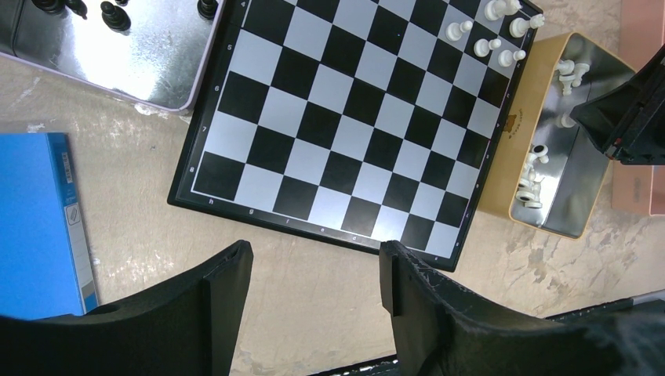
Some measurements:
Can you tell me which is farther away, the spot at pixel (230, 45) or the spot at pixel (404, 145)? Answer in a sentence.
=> The spot at pixel (404, 145) is farther.
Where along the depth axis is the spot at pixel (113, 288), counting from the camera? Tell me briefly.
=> Maybe 26.1 cm.
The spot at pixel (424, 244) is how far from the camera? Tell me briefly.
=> About 33.3 cm from the camera.
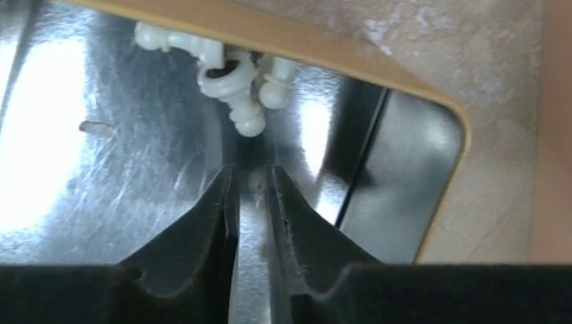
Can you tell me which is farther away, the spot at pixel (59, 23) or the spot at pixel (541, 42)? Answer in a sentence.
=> The spot at pixel (541, 42) is farther.
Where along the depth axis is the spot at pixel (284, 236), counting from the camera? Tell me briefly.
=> Maybe 9.3 cm.
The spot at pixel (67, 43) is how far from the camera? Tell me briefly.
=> About 13.6 cm from the camera.
